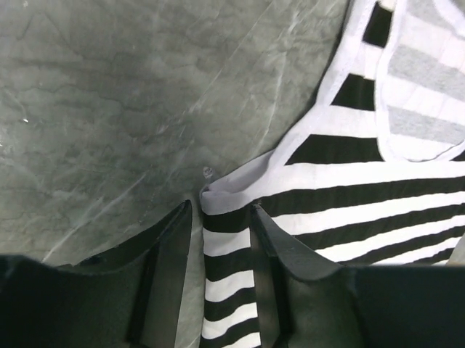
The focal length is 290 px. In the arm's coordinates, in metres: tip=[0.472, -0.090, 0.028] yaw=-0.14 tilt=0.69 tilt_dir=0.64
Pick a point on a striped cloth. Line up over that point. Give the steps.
Striped cloth: pixel (362, 181)
Spot straight below the gripper: (208, 198)
Offset right in the picture ≈ 0.134 m
Offset up in the picture ≈ -0.018 m, after correcting for the viewing angle (in raw pixels, the point is above the landing spot)
Picture right, in the arm's axes = (cos(yaw), sin(yaw)) = (cos(-0.14), sin(-0.14)) = (0.990, -0.140)
Picture up, in the arm's axes = (-sin(yaw), cos(yaw)) = (0.140, 0.990)
Move = offset right × picture right + offset up × picture up = 0.134 × (0.990, -0.140) + (-0.018) × (0.140, 0.990) = (0.130, -0.037) m
Goal = tip + move = (0.472, -0.090) + (0.130, -0.037) = (0.602, -0.127) m
Length of the move = √(0.130² + (-0.037)²) = 0.135 m
Lined up to begin with (within 0.02 m)? 0.135 ≥ 0.02, so no
